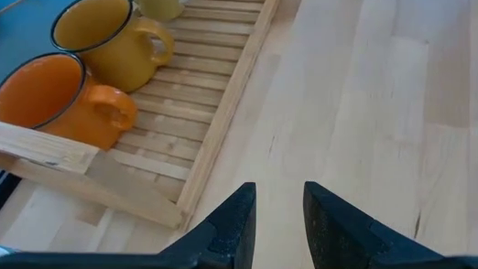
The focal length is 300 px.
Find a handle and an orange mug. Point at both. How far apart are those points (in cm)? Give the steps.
Handle: pixel (104, 95), depth ≈ 32.3 cm
Orange mug: pixel (49, 100), depth ≈ 36.1 cm
Difference in the image plane ≈ 8.8 cm
Depth difference = 36.1 - 32.3 = 3.8 cm
Straight-line distance = √(difference in the image plane² + depth difference²) = √(8.8² + 3.8²) = 9.6 cm
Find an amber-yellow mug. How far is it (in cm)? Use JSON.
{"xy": [98, 32], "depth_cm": 40.6}
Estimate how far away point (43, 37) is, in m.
2.056
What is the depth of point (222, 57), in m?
0.429
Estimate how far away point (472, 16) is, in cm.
40.2
